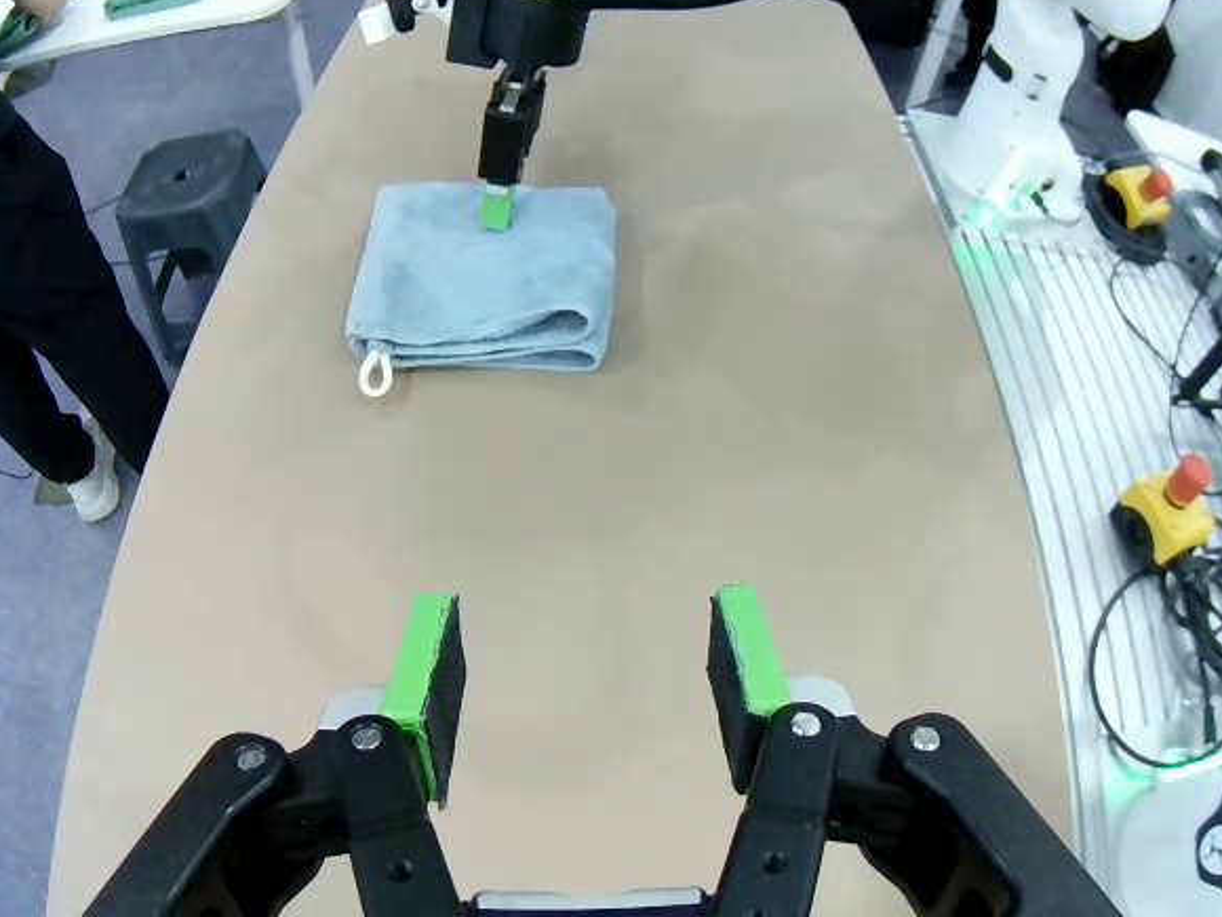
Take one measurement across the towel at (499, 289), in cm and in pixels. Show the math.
Actual size ≈ 18.2 cm
Endpoints: (355, 289), (612, 289)
Apparent size = 612 - 355 = 257 px
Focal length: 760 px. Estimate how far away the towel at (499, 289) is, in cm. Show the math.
Distance from the camera = focal length · actual size / apparent size = 760 · 18.2 / 257 = 53.8 cm
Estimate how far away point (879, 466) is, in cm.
47.5
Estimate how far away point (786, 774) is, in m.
0.090
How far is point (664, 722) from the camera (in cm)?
38.5
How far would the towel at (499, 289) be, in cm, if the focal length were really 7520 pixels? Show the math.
Distance from the camera = focal length · actual size / apparent size = 7520 · 18.2 / 257 = 532.5 cm
